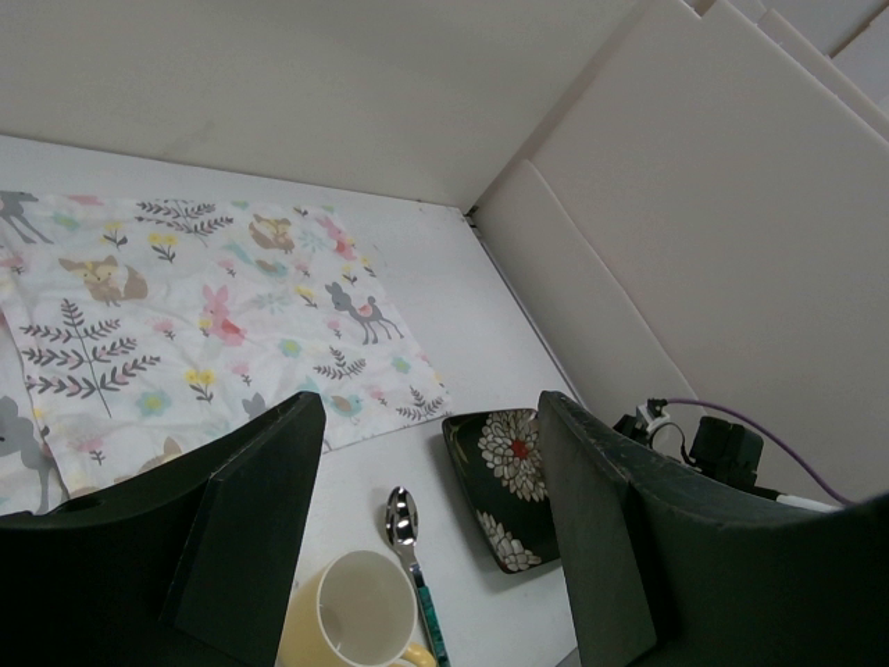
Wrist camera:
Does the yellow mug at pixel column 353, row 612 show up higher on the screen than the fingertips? No.
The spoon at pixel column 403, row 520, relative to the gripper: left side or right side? Left.
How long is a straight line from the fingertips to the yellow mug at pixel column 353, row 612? 35.6 cm.
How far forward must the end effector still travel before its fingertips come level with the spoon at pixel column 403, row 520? 11.8 cm.
